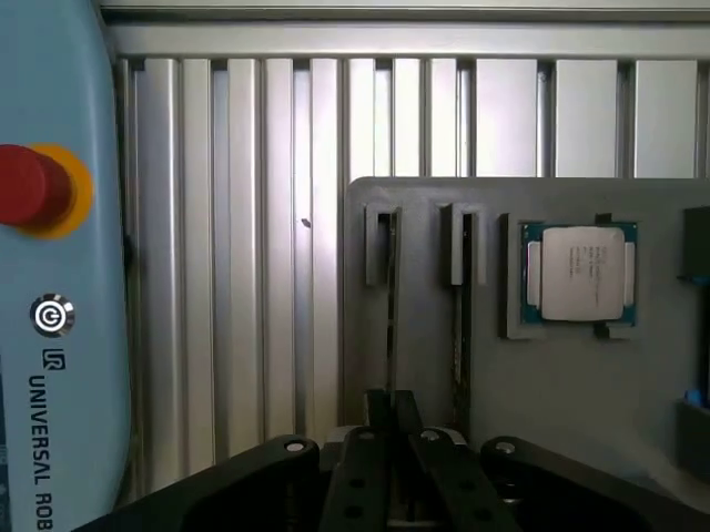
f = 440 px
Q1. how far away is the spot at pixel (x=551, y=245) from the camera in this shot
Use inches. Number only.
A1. 7.6

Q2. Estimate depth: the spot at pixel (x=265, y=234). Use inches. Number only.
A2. 8.5

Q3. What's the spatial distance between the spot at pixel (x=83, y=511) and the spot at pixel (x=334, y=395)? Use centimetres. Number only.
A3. 11.5

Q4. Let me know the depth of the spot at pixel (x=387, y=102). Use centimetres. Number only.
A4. 21.6

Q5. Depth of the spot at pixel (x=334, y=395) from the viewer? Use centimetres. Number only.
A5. 21.6

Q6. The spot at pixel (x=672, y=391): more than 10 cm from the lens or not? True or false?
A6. true

